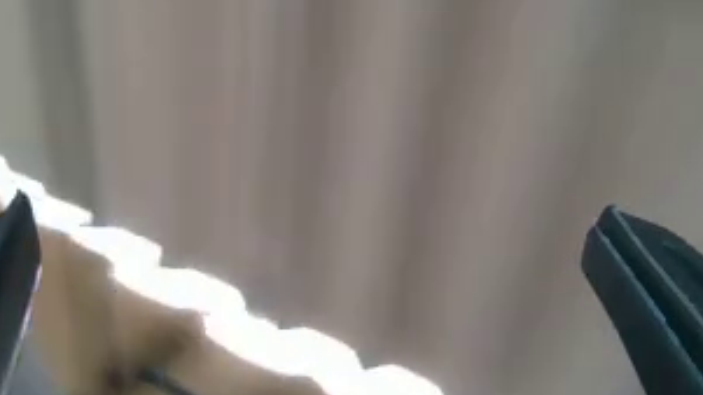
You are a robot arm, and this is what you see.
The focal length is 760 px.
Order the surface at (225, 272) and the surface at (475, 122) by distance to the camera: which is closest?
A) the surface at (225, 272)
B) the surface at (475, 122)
B
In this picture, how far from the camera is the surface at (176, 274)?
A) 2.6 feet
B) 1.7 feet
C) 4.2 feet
C
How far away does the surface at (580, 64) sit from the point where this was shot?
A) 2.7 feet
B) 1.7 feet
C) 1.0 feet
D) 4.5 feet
A
